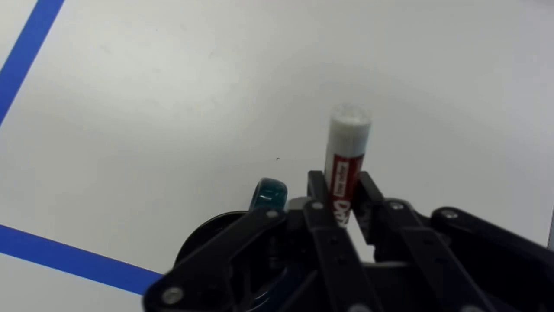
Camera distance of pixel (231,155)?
341 millimeters
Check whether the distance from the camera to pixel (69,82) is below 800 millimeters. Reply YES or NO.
YES
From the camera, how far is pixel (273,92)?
356 millimeters
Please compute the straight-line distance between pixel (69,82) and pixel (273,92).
213 millimeters
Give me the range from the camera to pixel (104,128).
328 millimeters
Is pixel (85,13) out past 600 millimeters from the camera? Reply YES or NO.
NO
